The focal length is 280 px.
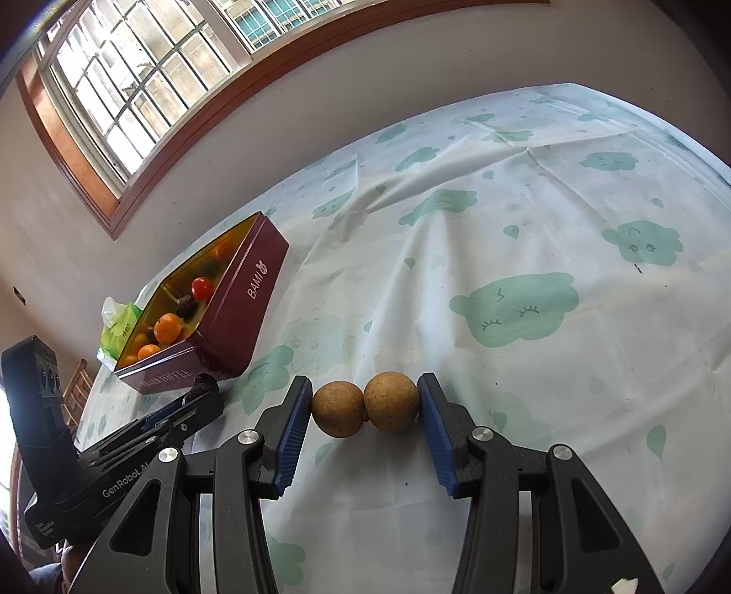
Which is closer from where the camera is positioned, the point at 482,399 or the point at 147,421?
the point at 482,399

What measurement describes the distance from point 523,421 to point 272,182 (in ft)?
2.377

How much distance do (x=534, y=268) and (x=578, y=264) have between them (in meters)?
0.027

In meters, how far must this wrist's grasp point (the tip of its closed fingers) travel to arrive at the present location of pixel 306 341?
0.066

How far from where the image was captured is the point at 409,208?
0.235m

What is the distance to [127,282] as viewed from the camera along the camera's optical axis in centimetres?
87.5

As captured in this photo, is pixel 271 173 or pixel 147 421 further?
pixel 271 173

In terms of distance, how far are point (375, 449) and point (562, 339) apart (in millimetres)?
100

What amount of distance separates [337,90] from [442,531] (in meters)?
0.698

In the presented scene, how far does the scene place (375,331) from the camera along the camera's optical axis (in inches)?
6.24

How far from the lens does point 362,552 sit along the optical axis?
0.279ft

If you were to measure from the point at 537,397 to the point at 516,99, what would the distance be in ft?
1.654

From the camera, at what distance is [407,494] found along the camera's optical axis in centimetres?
9.6

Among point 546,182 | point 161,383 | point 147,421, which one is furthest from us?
point 161,383

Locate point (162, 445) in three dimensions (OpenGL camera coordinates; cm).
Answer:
(-10.4, -6.9, -10.5)

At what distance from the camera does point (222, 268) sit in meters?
0.344

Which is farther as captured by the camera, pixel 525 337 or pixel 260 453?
pixel 525 337

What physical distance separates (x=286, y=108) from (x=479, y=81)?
0.446 metres

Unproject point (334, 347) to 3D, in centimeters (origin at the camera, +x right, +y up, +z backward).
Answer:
(-1.8, -2.2, -16.8)

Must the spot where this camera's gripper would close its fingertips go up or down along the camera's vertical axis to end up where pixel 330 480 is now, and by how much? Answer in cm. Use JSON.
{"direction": "down", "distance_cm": 4.2}

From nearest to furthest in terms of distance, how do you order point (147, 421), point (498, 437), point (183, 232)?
1. point (498, 437)
2. point (147, 421)
3. point (183, 232)

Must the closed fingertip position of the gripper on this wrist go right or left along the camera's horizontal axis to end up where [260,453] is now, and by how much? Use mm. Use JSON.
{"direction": "left", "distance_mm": 32}

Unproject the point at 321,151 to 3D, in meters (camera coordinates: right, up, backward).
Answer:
(-0.102, 0.378, -0.584)

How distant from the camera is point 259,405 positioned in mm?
164

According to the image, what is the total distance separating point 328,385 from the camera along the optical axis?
111mm

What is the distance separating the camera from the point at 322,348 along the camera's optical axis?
171mm

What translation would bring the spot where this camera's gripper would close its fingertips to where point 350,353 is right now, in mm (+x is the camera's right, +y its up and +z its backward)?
(-9, 12, -30)
